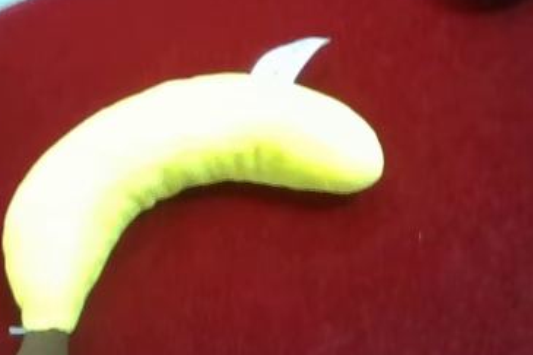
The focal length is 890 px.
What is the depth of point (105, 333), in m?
0.38
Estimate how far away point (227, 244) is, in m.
0.38
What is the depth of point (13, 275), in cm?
37.7
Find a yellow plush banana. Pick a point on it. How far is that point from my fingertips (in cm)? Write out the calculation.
Where the fingertips would meet: at (194, 272), depth ≈ 12.0 cm
Yellow plush banana: at (178, 151), depth ≈ 37.2 cm
Ahead = object depth − fingertip depth = 37.2 − 12.0 = 25.2 cm
Right of the fingertips ≈ 0.1 cm
Down from the fingertips ≈ 0.8 cm
Distance = √(ahead² + right² + down²) = √(25.2² + 0.1² + 0.8²) = 25.2 cm
